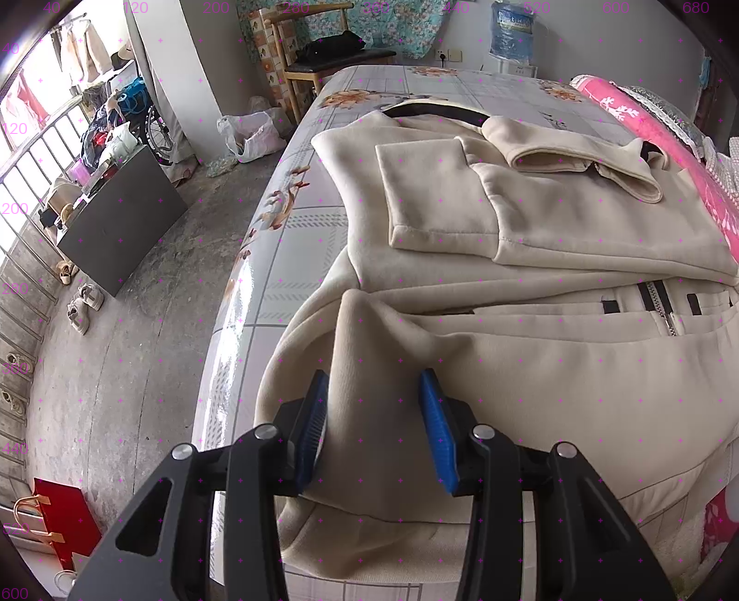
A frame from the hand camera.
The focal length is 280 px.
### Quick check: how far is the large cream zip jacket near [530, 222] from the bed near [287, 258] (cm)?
15.7 centimetres

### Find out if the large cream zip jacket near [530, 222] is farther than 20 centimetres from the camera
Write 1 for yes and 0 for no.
0

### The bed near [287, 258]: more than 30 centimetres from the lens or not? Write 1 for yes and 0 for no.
0

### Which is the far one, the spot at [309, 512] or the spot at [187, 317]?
the spot at [187, 317]

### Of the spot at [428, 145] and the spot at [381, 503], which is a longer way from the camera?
the spot at [428, 145]

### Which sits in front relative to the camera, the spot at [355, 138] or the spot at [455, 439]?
the spot at [455, 439]

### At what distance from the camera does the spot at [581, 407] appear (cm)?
10.3 centimetres

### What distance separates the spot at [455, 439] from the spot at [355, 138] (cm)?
23.2 centimetres

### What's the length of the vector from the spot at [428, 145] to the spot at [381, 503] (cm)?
22.8 centimetres

